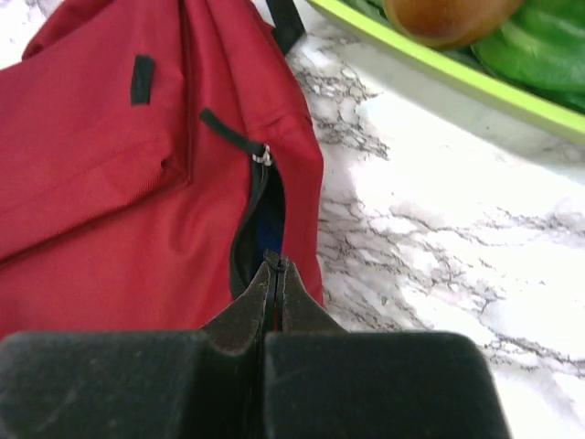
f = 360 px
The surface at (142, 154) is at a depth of 7.7 in.
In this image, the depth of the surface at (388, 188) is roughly 11.9 in.
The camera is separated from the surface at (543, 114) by 7.9 in.
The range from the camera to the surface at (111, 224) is 8.2 in.
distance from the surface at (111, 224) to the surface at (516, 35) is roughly 10.6 in
